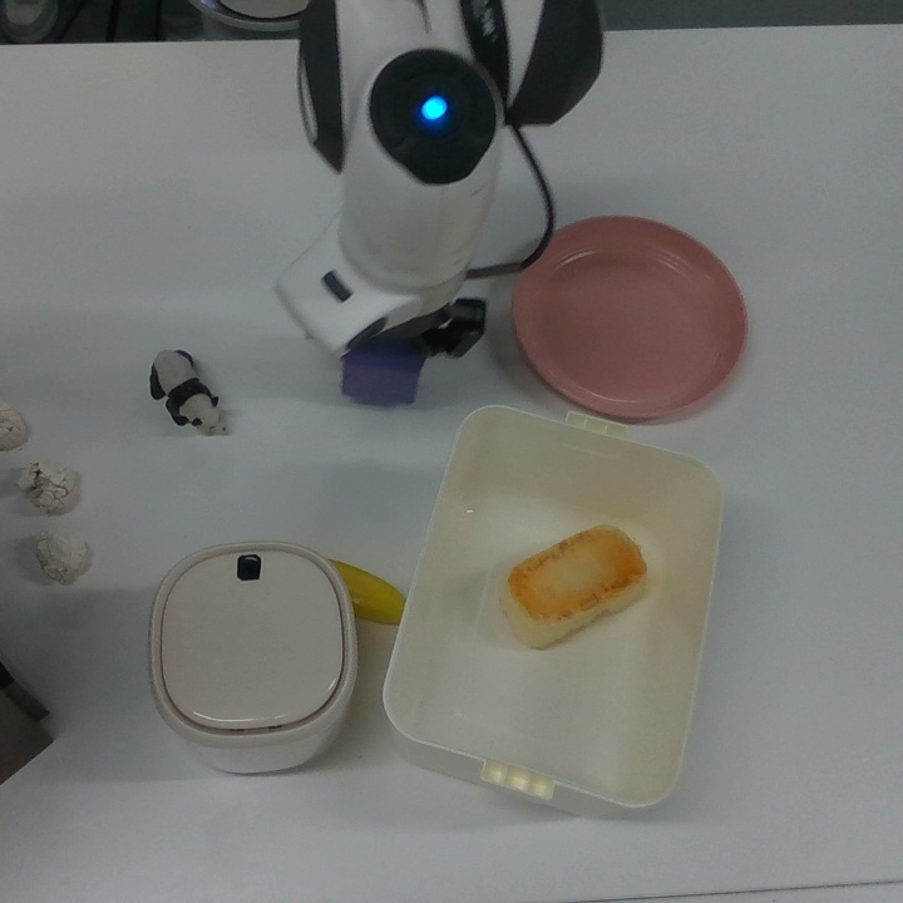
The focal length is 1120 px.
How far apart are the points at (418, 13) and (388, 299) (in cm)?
16.8
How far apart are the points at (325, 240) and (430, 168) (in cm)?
14.4
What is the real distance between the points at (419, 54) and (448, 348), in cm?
31.0
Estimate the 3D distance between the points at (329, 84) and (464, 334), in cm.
25.0
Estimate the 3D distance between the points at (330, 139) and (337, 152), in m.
0.010
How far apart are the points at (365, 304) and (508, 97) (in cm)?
14.9
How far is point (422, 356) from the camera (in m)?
0.887
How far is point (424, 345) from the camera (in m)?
0.847
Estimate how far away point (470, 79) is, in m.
0.582
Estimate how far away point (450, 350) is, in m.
0.864
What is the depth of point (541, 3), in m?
0.633
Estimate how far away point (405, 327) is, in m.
0.769
